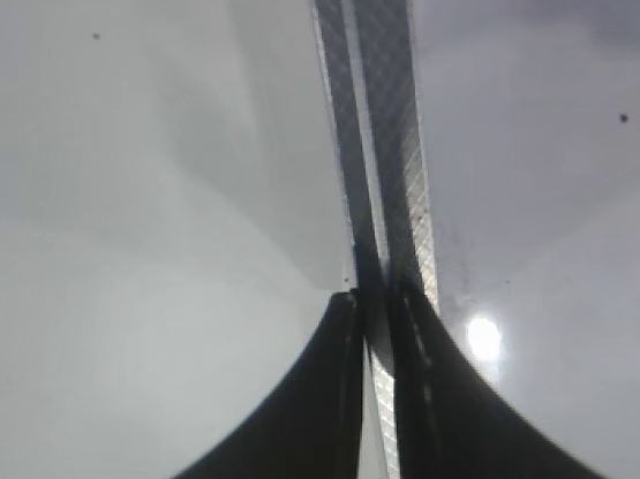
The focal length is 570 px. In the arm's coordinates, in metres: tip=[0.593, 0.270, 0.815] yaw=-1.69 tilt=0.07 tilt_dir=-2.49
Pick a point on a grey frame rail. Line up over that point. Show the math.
Grey frame rail: at (369, 104)
Spot straight below the gripper: (374, 276)
Gap right in the image ≈ -0.001 m
Gap up in the image ≈ 0.043 m
Image right, in the arm's axes = (cos(yaw), sin(yaw)) = (cos(-1.69), sin(-1.69)) = (-0.119, -0.993)
Image up, in the arm's axes = (-sin(yaw), cos(yaw)) = (0.993, -0.119)
Move = gap right × image right + gap up × image up = -0.001 × (-0.119, -0.993) + 0.043 × (0.993, -0.119) = (0.043, -0.004) m
New position = tip + move = (0.593, 0.270) + (0.043, -0.004) = (0.636, 0.266) m
Distance to move = √(0.043² + (-0.004)²) = 0.043 m
Lined up already (within 0.02 m)? 0.043 ≥ 0.02, so no
